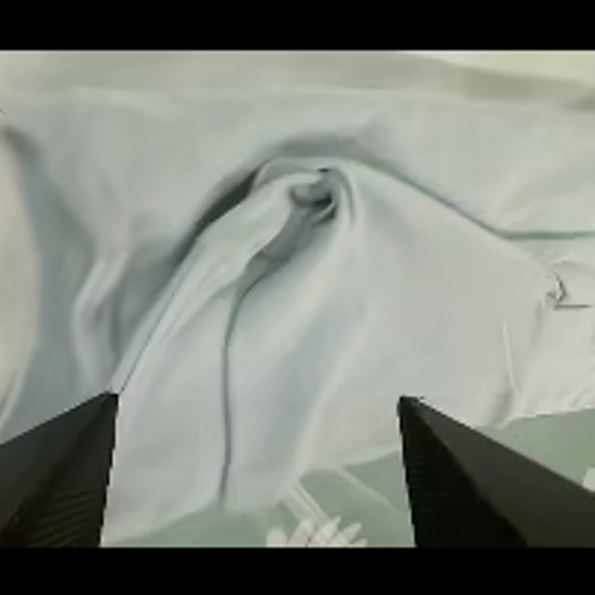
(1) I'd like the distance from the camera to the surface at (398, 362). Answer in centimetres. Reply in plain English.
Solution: The camera sees the surface at (398, 362) at a depth of 35.2 cm.
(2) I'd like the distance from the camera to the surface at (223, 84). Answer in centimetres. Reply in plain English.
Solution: From the lens, the surface at (223, 84) is about 23.3 cm away.
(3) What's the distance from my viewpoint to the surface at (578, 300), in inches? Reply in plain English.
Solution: The surface at (578, 300) sits 16.4 in from the camera.
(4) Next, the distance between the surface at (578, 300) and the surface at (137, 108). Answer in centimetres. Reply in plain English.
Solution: The direct distance between the surface at (578, 300) and the surface at (137, 108) works out to 29.5 cm.
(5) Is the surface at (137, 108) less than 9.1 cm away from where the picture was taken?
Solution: No
